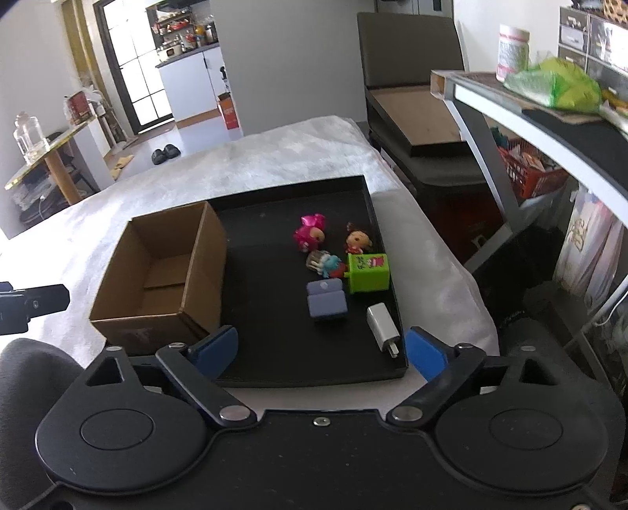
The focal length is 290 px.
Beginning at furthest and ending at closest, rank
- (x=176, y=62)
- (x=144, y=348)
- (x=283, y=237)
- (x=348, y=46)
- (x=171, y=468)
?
(x=176, y=62) → (x=348, y=46) → (x=283, y=237) → (x=144, y=348) → (x=171, y=468)

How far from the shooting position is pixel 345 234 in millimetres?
454

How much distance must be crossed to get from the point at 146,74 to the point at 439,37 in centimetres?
307.2

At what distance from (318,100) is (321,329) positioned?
64.33 inches

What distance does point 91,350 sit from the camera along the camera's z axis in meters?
0.352

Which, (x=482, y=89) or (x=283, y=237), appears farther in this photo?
(x=283, y=237)

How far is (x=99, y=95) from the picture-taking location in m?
2.076

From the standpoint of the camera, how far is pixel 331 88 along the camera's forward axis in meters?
1.559

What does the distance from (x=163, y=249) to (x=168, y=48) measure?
2.659 meters

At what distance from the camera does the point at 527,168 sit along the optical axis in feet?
1.433

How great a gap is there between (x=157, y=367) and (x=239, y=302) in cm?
32.6

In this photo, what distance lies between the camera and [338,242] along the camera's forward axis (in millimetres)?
444

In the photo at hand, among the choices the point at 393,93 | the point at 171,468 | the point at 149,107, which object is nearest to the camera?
the point at 171,468

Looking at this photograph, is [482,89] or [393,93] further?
[393,93]

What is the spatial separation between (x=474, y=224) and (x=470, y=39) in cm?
65.9

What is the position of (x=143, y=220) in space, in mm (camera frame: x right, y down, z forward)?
(-289, -62, 409)

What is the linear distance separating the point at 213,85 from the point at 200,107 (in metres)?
0.267

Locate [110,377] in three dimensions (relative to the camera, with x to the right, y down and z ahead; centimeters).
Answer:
(-6.5, 3.7, 6.7)

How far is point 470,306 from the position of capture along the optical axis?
333mm

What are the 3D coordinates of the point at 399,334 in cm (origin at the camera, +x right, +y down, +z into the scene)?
(8.4, 8.3, 30.5)

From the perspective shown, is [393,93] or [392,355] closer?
[392,355]

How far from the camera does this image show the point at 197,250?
33.9 centimetres

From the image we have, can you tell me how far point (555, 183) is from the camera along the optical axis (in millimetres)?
467
